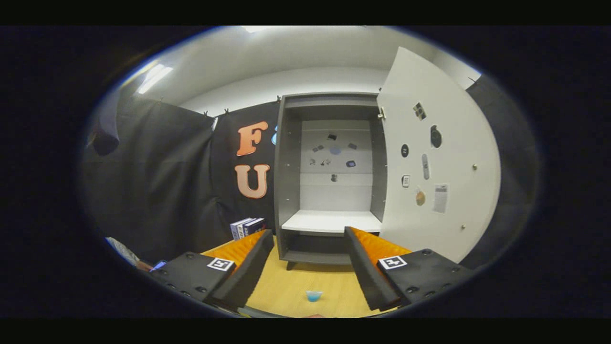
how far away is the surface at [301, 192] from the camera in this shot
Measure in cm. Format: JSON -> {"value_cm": 91.2}
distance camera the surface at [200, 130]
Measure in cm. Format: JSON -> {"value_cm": 123.1}
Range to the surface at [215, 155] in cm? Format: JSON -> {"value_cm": 133.9}
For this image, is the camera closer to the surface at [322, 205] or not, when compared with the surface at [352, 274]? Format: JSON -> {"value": false}
